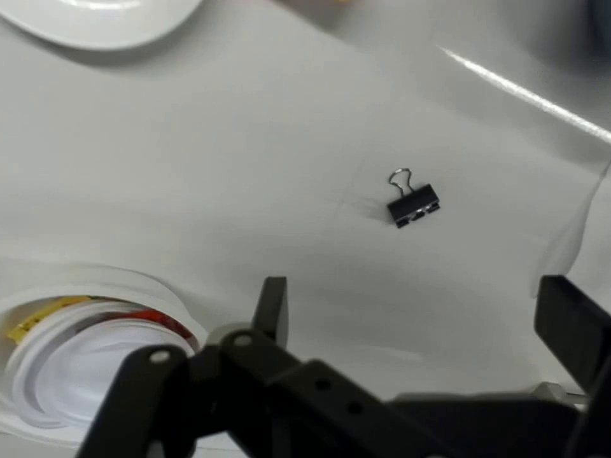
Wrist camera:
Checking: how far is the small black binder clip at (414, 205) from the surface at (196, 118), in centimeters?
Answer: about 14.9 centimeters
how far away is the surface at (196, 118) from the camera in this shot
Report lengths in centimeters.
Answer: about 26.8 centimeters
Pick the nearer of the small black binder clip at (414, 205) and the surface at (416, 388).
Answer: the small black binder clip at (414, 205)
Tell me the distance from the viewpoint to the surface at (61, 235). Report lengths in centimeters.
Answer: about 29.9 centimeters
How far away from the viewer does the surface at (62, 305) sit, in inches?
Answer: about 12.5 inches
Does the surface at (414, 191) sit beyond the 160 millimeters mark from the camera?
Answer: yes
